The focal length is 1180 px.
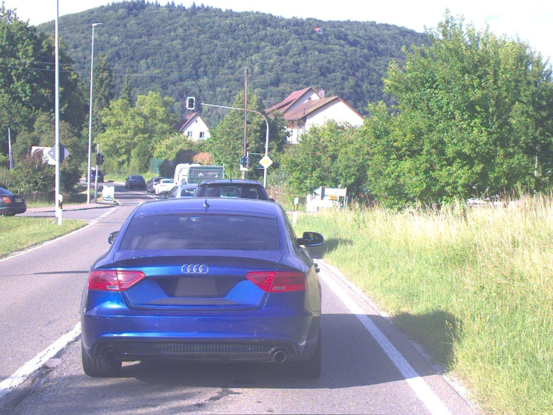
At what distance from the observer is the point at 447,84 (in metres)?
36.3

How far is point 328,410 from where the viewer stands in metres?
8.11

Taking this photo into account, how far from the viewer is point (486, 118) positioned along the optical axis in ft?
116

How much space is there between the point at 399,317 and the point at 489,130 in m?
22.2

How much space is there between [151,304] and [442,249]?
15.4 metres

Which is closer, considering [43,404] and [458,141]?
[43,404]

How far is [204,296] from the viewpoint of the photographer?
8202 millimetres

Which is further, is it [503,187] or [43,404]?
[503,187]

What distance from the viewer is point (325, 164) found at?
67.7 meters

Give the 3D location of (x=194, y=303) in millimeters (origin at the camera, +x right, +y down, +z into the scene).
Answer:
(-565, 654, 8140)

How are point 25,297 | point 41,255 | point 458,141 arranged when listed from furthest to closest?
point 458,141 > point 41,255 > point 25,297

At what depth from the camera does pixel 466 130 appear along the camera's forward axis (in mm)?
34979

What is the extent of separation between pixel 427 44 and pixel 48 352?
28.3 m

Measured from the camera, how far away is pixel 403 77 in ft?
120

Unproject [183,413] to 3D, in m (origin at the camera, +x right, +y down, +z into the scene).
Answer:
(-0.61, 1.35, 7.84)

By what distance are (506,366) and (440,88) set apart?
92.8 feet

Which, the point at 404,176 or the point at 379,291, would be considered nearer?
the point at 379,291

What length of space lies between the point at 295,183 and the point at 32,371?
66125 mm

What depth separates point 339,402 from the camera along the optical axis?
27.3 ft

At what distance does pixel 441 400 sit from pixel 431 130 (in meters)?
27.9

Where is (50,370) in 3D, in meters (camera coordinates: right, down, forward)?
(-1.83, 1.31, 9.61)

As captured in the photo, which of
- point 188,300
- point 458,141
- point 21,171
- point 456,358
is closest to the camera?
point 188,300

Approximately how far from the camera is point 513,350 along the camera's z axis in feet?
30.3
